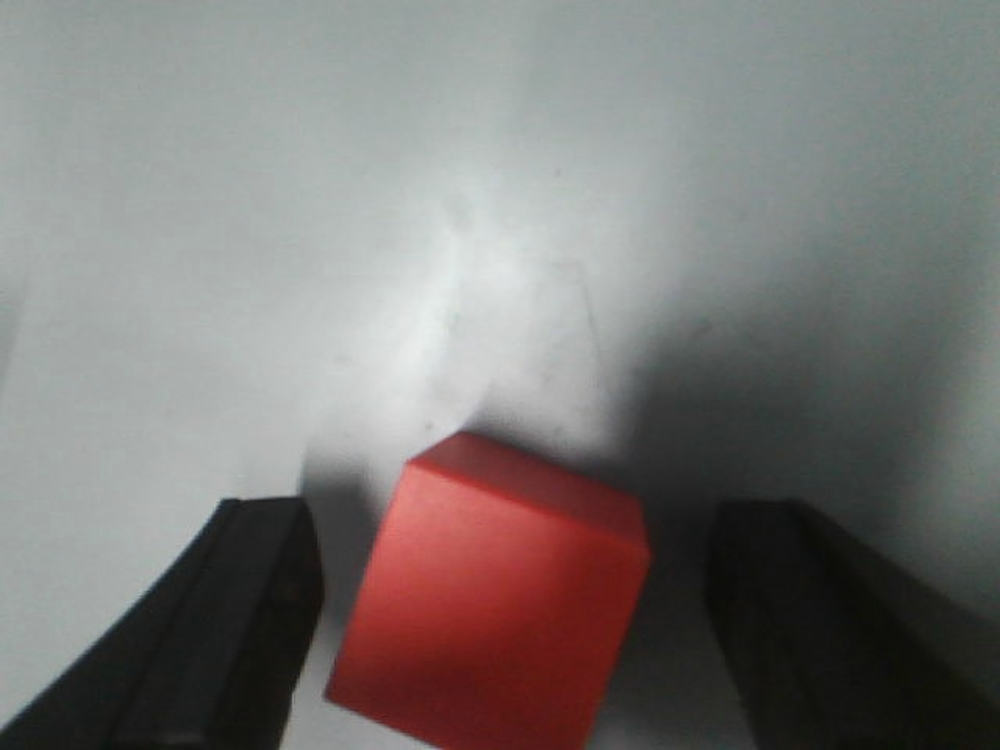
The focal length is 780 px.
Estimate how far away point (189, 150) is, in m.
0.138
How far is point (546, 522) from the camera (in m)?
0.093
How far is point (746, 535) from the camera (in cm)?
10.6
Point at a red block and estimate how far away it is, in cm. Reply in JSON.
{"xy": [508, 563], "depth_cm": 9.3}
